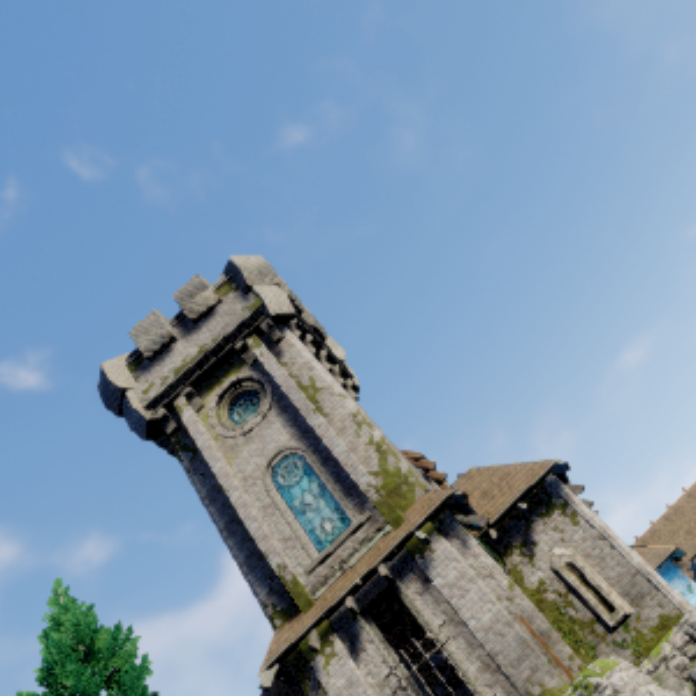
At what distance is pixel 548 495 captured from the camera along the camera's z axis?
902 inches

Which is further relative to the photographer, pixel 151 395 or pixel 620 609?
pixel 151 395

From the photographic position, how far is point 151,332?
97.0 ft

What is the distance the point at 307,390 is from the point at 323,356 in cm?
437

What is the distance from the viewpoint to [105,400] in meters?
29.6

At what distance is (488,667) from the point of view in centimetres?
1820

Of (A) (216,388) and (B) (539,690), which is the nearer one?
(B) (539,690)

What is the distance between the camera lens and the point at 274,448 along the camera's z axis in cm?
2505

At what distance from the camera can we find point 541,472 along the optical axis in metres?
23.0

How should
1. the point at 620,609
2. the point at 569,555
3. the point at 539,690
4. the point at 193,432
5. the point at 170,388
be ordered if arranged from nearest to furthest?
the point at 539,690 → the point at 620,609 → the point at 569,555 → the point at 193,432 → the point at 170,388

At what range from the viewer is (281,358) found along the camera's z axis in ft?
90.0

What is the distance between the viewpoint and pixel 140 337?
1171 inches

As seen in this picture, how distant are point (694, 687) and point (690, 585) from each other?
19.2 meters

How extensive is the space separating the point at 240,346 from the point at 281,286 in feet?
14.4

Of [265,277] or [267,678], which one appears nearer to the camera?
[267,678]

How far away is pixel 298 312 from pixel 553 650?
18.0 meters

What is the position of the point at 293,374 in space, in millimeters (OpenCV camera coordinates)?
(-1809, 931, 26744)

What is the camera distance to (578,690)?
1645 cm

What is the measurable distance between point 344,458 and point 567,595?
25.2 feet

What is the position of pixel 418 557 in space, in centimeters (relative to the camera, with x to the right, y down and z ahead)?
(201, 572, 2036)

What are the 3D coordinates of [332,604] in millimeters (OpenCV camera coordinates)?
(-310, 6911, 20456)

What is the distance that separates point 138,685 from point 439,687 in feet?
27.2

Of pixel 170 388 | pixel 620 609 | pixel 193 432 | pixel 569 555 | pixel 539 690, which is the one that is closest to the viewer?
pixel 539 690
